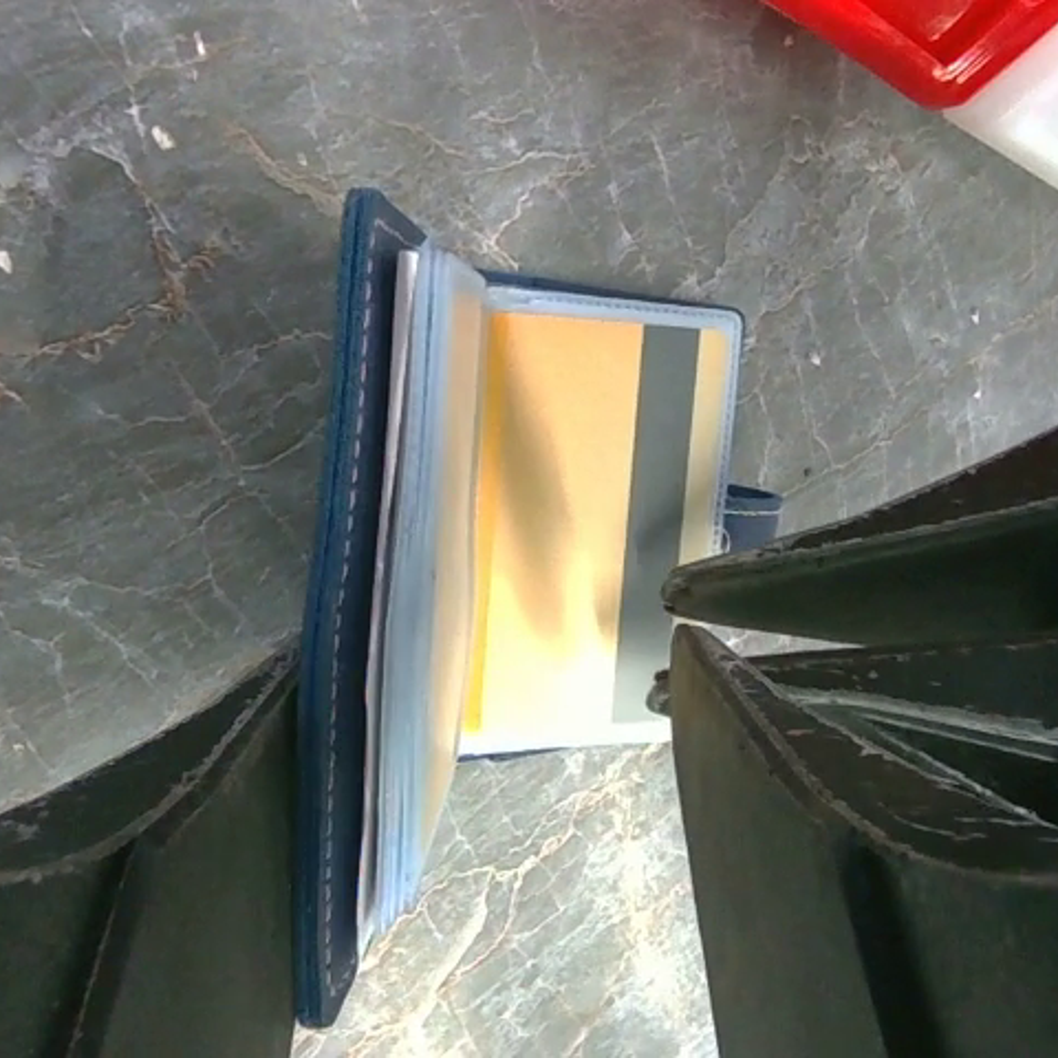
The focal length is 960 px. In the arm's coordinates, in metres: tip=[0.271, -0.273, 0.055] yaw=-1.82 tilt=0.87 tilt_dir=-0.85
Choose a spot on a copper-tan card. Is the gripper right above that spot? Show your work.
Copper-tan card: at (607, 386)
Going straight down, the gripper lands at: (372, 587)
Offset right in the picture ≈ 0.046 m
Offset up in the picture ≈ 0.039 m
Picture right, in the arm's axes = (cos(yaw), sin(yaw)) = (cos(-1.82), sin(-1.82)) = (-0.247, -0.969)
Picture up, in the arm's axes = (-sin(yaw), cos(yaw)) = (0.969, -0.247)
Move = offset right * picture right + offset up * picture up = 0.046 * (-0.247, -0.969) + 0.039 * (0.969, -0.247) = (0.026, -0.054) m
Goal = tip + move = (0.271, -0.273) + (0.026, -0.054) = (0.297, -0.327) m
Distance to move = sqrt(0.026^2 + (-0.054)^2) = 0.060 m
Lined up (within 0.02 m)? 0.060 >= 0.02, so no
